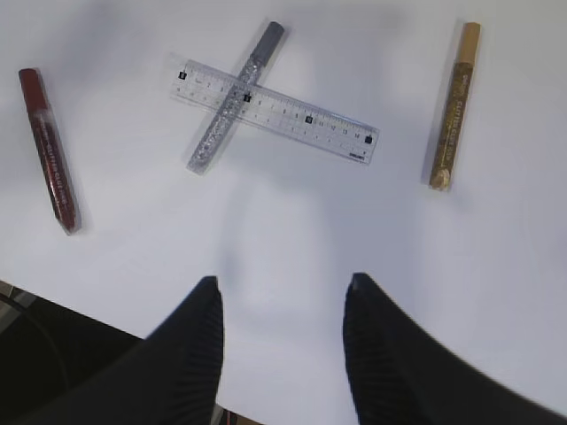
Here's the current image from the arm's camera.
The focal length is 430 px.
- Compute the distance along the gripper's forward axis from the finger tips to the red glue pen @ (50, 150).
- It's 22.1 cm.
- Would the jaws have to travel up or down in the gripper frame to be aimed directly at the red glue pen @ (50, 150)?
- To aim directly at the red glue pen @ (50, 150), the end effector must shift, in its own frame, down.
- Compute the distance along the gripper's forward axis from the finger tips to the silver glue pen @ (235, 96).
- It's 24.1 cm.
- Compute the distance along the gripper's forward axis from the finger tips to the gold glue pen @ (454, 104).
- It's 23.0 cm.
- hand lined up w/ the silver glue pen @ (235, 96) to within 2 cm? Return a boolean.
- False
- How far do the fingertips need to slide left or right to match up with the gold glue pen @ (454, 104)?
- For the gold glue pen @ (454, 104): 13.7 cm to the right.
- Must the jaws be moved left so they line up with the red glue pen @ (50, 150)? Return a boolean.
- True
